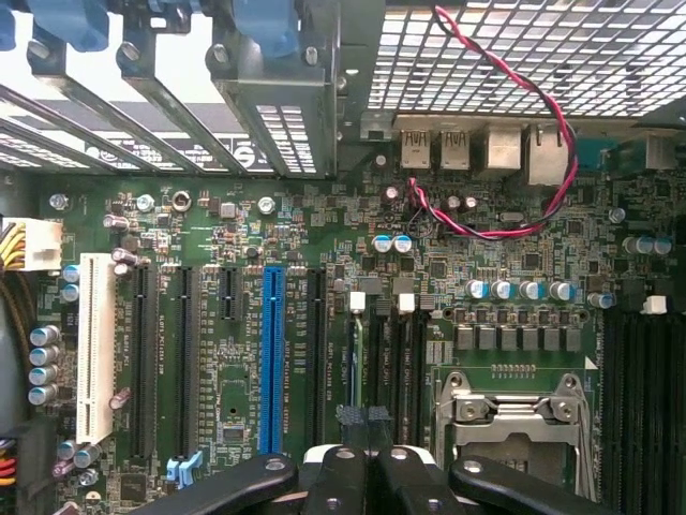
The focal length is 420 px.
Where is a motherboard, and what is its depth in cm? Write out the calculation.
Location: (277, 305)
Edge pixels: (61, 336), (603, 319)
Span in pixels = sqrt((603 - 61)^2 + (336 - 319)^2) = 542 px
Physical span ≈ 26.5 cm
Depth = focal length * physical span / span in pixels = 420 * 26.5 / 542 = 20.5 cm
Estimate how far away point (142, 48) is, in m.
0.095
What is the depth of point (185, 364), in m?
0.200
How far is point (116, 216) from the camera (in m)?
0.198
